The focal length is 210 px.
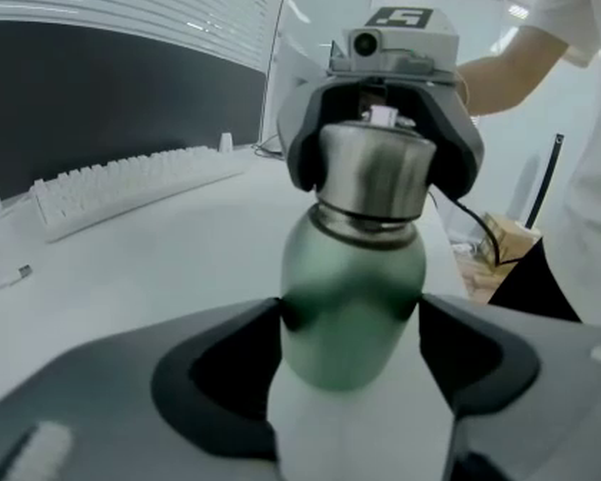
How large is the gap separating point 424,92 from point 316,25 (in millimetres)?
1127

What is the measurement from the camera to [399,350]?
14.2 cm

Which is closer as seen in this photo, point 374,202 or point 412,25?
point 374,202

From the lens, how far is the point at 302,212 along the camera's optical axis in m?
0.326

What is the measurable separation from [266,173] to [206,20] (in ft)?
1.355

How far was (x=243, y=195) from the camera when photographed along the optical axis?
35.3 cm

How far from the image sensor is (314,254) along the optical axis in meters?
0.096

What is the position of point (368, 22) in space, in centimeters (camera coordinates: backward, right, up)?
(-10.6, 4.5, 16.7)

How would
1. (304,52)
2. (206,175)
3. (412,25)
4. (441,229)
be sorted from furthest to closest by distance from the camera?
1. (304,52)
2. (206,175)
3. (441,229)
4. (412,25)

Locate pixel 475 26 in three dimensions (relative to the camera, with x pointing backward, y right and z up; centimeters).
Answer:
(-83.2, 139.9, 174.3)

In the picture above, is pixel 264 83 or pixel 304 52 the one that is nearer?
pixel 264 83

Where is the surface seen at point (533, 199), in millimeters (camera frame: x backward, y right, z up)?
(-1287, 2168, 268)

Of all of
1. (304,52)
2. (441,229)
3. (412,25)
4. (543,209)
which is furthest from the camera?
(543,209)

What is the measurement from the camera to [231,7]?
36.6 centimetres

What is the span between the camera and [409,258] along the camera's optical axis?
9.0cm

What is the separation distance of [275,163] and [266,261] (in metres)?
0.397

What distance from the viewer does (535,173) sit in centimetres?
118.1

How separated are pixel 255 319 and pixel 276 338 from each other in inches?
0.99

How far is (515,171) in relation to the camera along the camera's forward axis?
1271 mm

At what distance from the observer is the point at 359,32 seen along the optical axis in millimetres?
99

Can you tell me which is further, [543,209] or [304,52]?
[543,209]

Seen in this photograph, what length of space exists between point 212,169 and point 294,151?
363 millimetres

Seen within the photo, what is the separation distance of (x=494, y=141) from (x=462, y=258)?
1.097 metres
